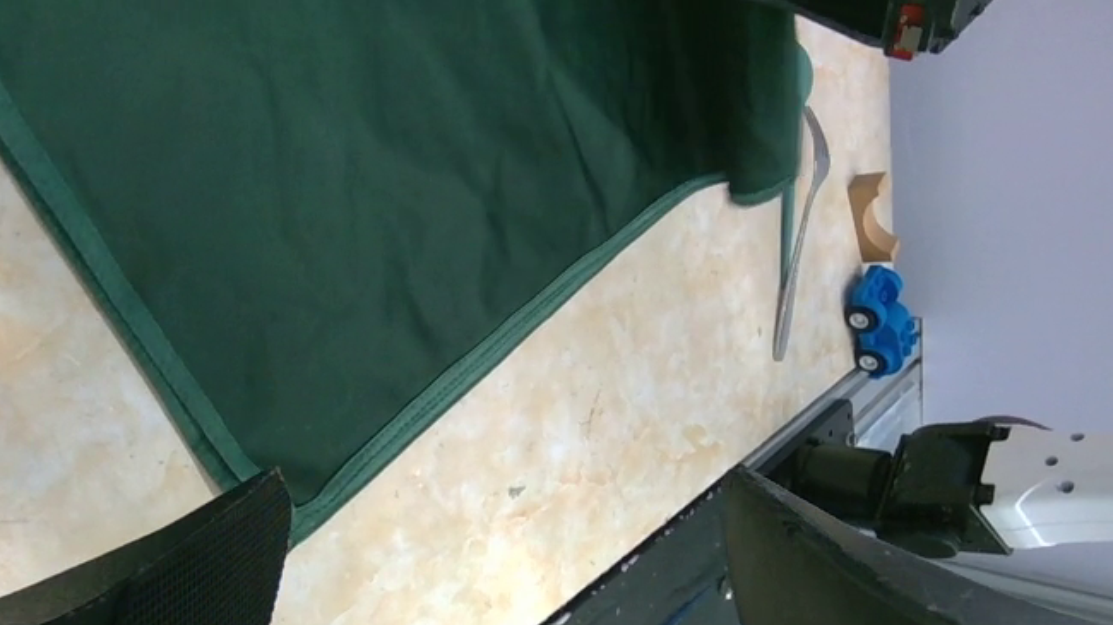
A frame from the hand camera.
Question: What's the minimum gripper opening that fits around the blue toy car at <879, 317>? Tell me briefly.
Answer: The blue toy car at <879, 317>: about 5.6 cm.

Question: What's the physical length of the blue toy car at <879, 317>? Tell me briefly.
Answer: It's about 9.4 cm long.

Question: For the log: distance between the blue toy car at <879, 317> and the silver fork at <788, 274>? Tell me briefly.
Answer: ~13.3 cm

